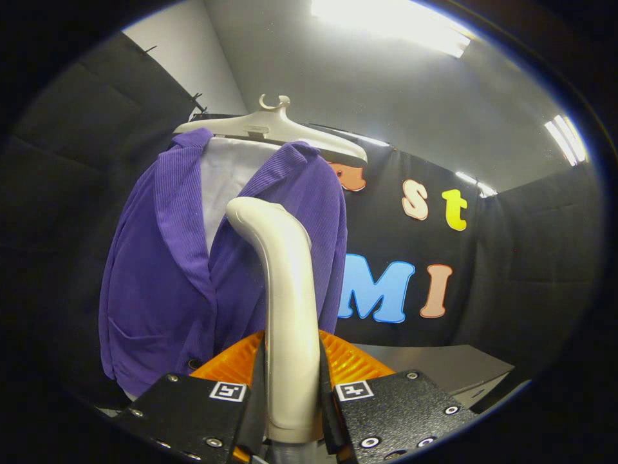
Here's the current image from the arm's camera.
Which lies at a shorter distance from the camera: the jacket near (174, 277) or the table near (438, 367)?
The jacket

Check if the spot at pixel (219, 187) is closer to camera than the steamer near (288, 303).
No

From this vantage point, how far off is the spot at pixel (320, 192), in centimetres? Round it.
29 centimetres

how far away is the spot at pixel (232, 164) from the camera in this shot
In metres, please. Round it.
0.30 metres

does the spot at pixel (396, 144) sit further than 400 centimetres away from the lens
No

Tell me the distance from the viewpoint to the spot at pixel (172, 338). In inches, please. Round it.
8 inches

